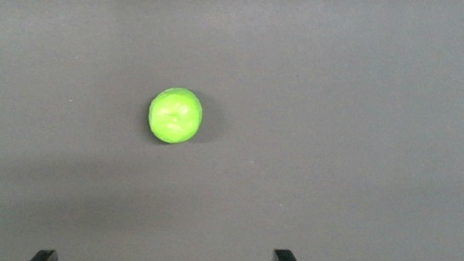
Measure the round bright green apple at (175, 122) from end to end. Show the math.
True size ≈ 7.5 cm
Edges: (175, 88), (175, 142)
Apparent size = 142 - 88 = 54 px
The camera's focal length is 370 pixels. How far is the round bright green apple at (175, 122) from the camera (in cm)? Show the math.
Distance = focal length * true size / apparent size = 370 * 7.5 / 54 = 51.4 cm
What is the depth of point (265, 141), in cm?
56.3
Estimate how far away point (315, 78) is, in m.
0.543
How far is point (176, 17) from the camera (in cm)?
52.4
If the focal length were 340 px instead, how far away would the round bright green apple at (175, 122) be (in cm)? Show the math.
Distance = focal length * true size / apparent size = 340 * 7.5 / 54 = 47.2 cm
